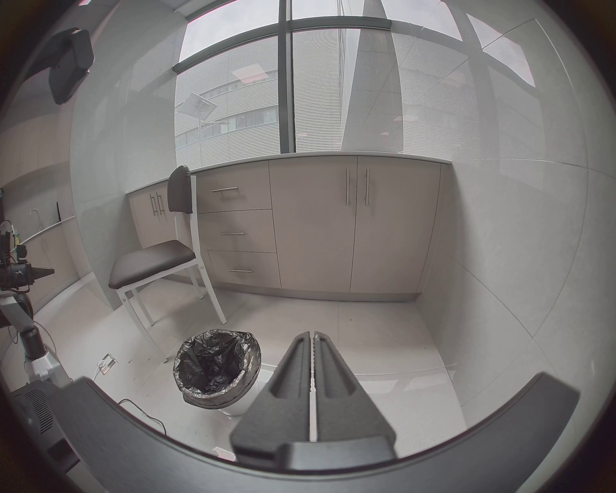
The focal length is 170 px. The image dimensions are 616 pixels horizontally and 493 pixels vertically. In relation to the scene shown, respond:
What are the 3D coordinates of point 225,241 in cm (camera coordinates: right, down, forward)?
(-45.9, -2.7, 86.4)

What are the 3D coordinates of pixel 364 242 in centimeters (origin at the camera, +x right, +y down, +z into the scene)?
(26.0, -2.0, 74.5)

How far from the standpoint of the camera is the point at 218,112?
1.060 metres

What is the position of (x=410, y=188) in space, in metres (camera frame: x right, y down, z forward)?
(0.435, -0.247, 0.615)

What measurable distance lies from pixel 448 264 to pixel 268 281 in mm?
904

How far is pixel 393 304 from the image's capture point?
90.2cm

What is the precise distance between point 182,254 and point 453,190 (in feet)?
3.818

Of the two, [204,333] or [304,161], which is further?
[304,161]

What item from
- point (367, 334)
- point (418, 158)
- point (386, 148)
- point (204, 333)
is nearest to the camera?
point (204, 333)

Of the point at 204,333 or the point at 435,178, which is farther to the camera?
the point at 435,178

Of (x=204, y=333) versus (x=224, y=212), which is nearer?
(x=204, y=333)

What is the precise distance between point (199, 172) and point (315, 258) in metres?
0.748

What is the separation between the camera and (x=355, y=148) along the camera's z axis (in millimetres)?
1027

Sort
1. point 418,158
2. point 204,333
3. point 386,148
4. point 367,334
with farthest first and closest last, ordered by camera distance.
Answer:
point 386,148 > point 367,334 > point 418,158 > point 204,333

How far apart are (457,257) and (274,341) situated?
87.4 centimetres

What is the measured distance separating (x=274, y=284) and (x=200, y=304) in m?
0.535

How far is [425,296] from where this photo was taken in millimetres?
761

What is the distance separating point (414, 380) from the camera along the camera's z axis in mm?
475

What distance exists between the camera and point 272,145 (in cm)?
111.8

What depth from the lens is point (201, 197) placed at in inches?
30.60

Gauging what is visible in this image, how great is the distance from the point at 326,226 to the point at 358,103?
948 mm

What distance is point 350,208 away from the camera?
2.290 ft

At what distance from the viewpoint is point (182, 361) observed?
1.162 feet
